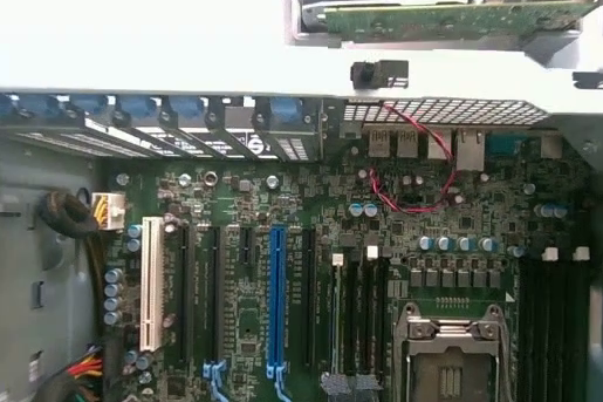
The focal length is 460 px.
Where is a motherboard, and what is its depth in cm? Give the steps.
Pixel: (272, 293)
Edge pixels: (105, 313), (519, 280)
Apparent span = sqrt((519 - 105)^2 + (313 - 280)^2) = 415 px
Actual span ≈ 27.8 cm
Distance from the camera = focal length * actual span / apparent span = 460 * 27.8 / 415 = 30.8 cm
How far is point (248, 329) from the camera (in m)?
0.31
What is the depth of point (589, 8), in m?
0.25
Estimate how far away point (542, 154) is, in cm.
28.6
